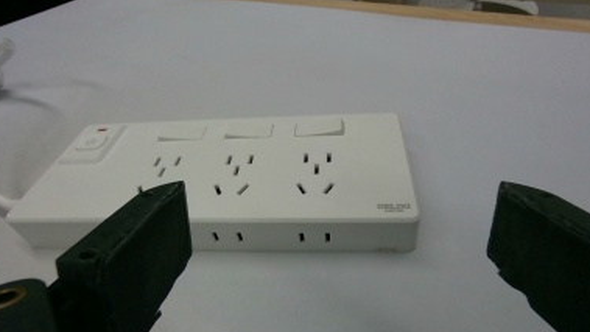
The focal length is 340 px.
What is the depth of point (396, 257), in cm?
16.4
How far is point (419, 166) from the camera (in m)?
0.21
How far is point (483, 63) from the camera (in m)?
0.29
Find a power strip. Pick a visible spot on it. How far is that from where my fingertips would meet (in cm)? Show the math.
Where the fingertips would meet: pixel (334, 192), depth ≈ 11.2 cm
Power strip: pixel (299, 186), depth ≈ 17.3 cm
Forward = object depth − fingertip depth = 17.3 − 11.2 = 6.1 cm
Right of the fingertips ≈ -1.3 cm
Down from the fingertips ≈ 0.0 cm
Distance = √(forward² + right² + down²) = √(6.1² + (-1.3)² + 0.0²) = 6.2 cm
